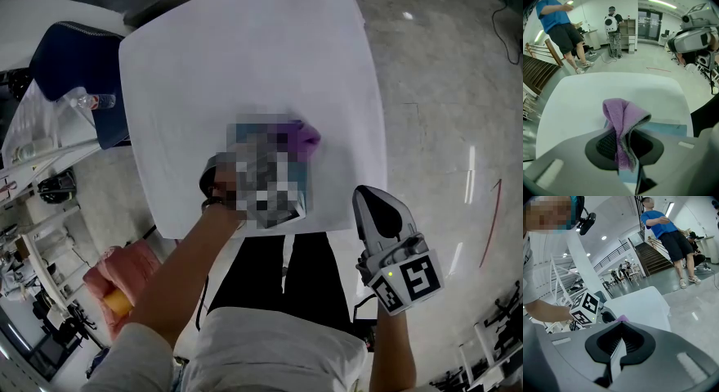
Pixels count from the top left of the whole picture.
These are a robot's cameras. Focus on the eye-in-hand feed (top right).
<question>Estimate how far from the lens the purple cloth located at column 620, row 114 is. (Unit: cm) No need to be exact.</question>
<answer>10 centimetres</answer>
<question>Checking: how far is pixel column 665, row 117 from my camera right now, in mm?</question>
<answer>124 millimetres</answer>
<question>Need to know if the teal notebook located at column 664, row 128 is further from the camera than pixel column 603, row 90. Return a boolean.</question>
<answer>false</answer>
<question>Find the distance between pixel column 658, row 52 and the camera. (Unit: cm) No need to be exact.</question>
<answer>192 centimetres</answer>
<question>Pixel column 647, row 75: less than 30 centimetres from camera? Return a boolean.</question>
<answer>true</answer>
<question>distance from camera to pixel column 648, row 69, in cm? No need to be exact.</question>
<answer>136 centimetres</answer>
